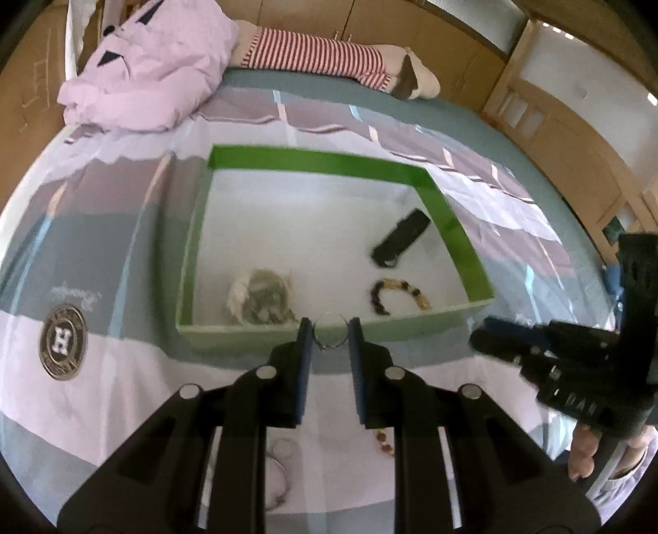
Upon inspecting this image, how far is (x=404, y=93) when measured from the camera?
777mm

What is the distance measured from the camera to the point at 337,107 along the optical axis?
534 mm

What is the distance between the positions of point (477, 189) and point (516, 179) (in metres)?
0.38

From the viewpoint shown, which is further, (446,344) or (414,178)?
(414,178)

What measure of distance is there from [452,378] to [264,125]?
19.18 inches

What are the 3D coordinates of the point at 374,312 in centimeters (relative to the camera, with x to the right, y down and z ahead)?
(4.6, 5.2, 25.1)

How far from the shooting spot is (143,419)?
0.414 feet

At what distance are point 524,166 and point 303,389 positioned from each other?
1.32 metres

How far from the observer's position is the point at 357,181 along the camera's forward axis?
12.47 inches

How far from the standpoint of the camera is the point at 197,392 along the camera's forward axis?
65 mm

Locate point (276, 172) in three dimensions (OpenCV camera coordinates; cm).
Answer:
(-6.2, -10.5, 28.2)

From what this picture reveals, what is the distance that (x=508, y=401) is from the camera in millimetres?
220

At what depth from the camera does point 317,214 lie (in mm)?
309

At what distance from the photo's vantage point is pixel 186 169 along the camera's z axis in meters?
0.30

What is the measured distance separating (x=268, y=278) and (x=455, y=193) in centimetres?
40.6

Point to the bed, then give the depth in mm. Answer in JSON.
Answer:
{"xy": [123, 370], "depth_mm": 138}

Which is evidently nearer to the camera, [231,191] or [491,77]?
[231,191]

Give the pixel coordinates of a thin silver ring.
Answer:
(329,329)
